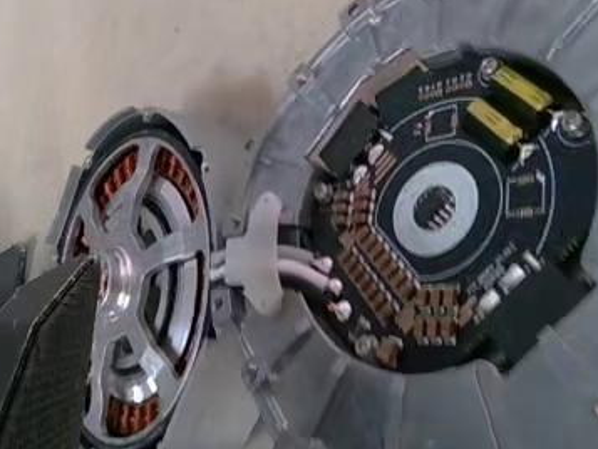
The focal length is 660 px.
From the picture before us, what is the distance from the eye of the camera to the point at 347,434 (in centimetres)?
9.9

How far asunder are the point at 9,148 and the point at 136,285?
0.577 feet

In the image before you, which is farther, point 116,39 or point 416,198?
point 116,39

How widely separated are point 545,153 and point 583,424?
1.39 inches

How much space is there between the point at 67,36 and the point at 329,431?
0.719 feet

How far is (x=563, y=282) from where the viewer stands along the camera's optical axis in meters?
0.085

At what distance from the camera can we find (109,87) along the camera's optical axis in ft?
0.750

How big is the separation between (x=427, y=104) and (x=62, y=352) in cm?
6.9

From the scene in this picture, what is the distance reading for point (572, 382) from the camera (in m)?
0.079

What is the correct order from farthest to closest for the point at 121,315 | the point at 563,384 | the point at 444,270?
the point at 121,315, the point at 444,270, the point at 563,384

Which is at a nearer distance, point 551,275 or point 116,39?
point 551,275

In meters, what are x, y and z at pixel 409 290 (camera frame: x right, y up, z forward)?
(0.017, -0.010, 0.105)

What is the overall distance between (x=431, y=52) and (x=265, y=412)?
6.6 cm

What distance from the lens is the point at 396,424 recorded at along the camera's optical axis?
0.095 meters

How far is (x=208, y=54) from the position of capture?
19.0cm

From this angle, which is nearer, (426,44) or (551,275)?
(551,275)

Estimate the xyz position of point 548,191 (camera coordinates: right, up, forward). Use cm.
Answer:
(3.3, 0.4, 9.1)

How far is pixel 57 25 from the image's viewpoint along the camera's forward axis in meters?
0.271

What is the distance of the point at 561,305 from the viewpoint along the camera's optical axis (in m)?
0.084

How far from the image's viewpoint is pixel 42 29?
283mm

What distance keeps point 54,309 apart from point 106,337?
0.075 meters

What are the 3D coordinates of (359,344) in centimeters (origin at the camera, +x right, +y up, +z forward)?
(0.9, -1.9, 10.8)

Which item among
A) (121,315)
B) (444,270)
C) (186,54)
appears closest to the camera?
(444,270)
